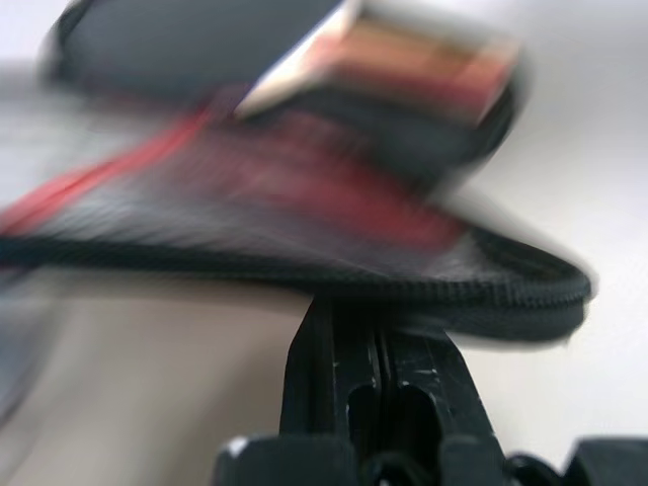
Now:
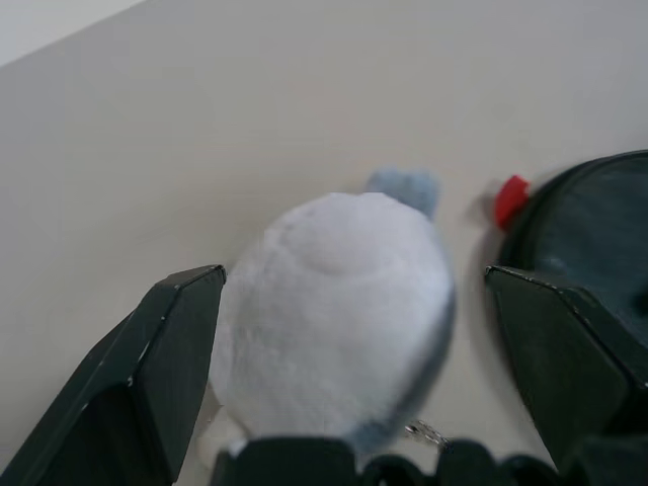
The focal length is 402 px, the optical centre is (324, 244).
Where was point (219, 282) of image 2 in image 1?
on the gripper
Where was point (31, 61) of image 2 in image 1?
out of view
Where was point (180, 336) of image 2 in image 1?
on the gripper
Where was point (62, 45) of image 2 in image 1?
out of view
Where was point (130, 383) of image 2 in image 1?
on the gripper
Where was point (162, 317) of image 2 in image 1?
on the gripper
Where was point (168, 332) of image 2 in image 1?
on the gripper
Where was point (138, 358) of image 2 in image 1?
on the gripper
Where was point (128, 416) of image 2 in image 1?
on the gripper
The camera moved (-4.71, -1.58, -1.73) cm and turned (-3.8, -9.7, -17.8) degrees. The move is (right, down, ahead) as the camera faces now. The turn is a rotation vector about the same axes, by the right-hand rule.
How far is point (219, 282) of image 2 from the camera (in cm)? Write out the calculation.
Match in image 1: it moves with the camera, so can't triangulate
Depth: about 9.6 cm
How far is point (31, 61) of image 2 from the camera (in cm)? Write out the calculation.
Match in image 1: out of view, so can't triangulate
Depth: about 26.3 cm
